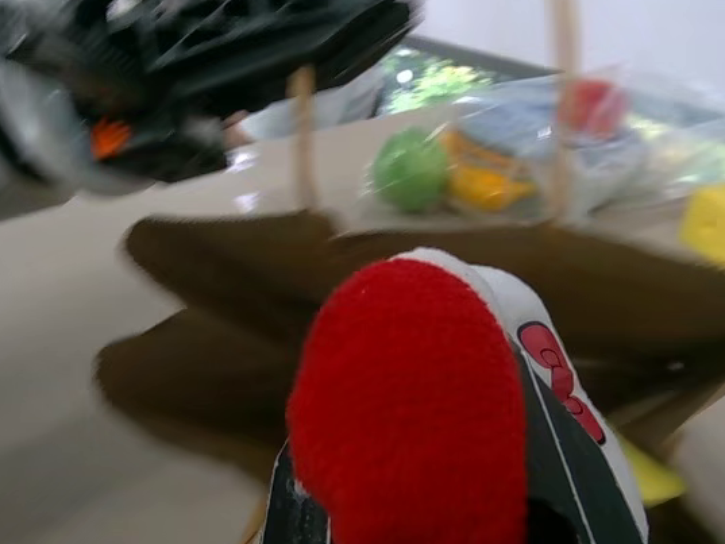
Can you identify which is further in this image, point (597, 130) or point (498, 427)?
point (597, 130)

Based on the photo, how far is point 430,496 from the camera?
0.175ft

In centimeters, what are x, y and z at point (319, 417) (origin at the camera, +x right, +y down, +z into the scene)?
(-0.5, 1.6, 5.9)

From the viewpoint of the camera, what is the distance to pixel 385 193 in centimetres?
46.2

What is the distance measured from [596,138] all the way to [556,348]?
36.3cm

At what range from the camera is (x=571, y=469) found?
0.205 feet

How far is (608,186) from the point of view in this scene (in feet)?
1.338

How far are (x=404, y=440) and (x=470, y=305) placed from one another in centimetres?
1.9

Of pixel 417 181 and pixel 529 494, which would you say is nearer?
pixel 529 494

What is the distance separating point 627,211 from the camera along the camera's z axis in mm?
423

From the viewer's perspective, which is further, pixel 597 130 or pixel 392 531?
pixel 597 130

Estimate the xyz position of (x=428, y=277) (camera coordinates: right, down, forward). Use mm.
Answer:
(8, 1, 67)

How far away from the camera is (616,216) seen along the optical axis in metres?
0.420

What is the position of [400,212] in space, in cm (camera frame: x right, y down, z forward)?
(3.4, -5.2, 47.5)

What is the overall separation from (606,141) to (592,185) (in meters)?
0.048

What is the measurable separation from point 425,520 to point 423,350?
17 mm

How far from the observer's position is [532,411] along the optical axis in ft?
0.226

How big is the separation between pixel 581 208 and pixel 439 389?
0.394m

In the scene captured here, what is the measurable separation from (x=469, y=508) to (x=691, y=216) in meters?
0.440

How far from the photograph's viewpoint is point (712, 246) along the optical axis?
401 mm

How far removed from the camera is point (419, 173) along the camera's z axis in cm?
44.1
